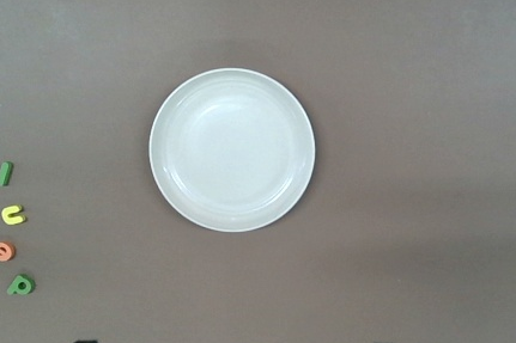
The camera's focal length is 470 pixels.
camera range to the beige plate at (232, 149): 58 cm
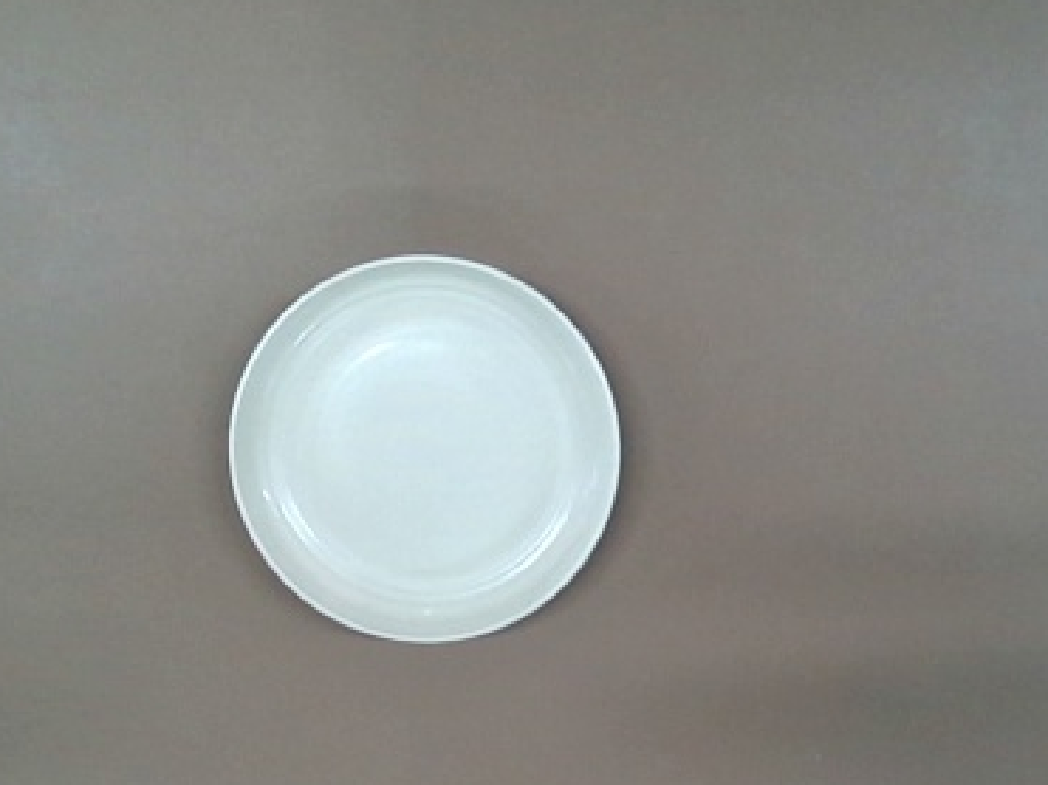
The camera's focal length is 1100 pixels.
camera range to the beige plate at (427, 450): 58 cm
